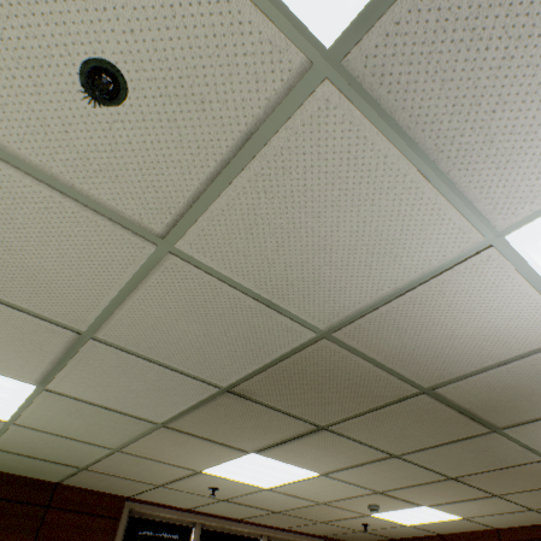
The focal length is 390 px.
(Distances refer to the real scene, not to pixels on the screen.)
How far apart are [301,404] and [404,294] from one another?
141 centimetres

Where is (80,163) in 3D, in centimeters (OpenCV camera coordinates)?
(-70, -39, 147)

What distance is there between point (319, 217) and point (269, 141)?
377 millimetres

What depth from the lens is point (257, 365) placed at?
2487mm

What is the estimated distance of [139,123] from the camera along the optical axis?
4.39 feet

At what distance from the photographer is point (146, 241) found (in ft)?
5.70

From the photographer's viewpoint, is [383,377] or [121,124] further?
[383,377]

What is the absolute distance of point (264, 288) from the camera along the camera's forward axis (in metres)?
1.92

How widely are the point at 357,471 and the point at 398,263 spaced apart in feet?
10.7

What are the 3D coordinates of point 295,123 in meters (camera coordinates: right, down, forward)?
(0.09, -0.48, 1.29)

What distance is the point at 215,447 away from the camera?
3728mm

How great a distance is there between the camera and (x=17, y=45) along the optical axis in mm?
1193

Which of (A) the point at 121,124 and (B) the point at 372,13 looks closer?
(B) the point at 372,13

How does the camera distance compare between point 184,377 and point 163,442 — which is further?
point 163,442

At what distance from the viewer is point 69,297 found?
2075 millimetres

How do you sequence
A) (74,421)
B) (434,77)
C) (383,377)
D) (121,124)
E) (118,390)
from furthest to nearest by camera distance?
(74,421)
(118,390)
(383,377)
(121,124)
(434,77)

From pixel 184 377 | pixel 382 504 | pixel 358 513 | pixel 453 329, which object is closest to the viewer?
pixel 453 329

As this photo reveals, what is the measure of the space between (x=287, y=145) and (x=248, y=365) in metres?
1.57

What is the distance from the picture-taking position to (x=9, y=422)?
3.57 m

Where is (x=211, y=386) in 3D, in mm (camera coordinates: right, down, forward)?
(-420, 838, 2745)

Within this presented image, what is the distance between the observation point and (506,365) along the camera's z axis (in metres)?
2.29

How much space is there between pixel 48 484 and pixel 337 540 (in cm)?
556

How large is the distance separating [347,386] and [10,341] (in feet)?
7.20
